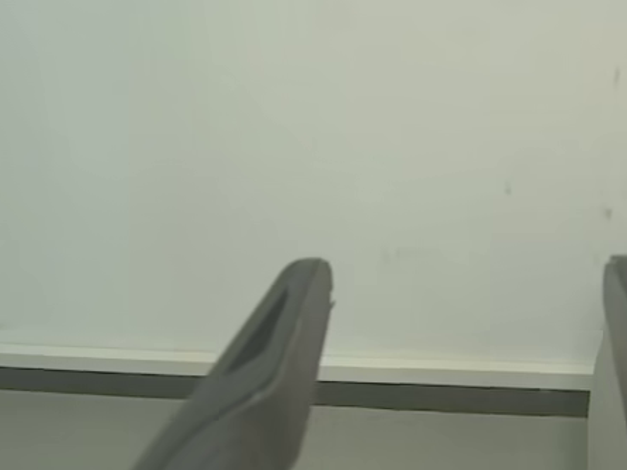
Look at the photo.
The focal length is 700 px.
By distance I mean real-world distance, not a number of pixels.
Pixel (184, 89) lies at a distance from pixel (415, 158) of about 21.3 cm.
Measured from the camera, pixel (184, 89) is 65.7 cm away.
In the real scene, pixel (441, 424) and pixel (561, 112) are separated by 37.7 cm, point to point.
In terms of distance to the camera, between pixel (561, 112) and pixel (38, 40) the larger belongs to pixel (38, 40).
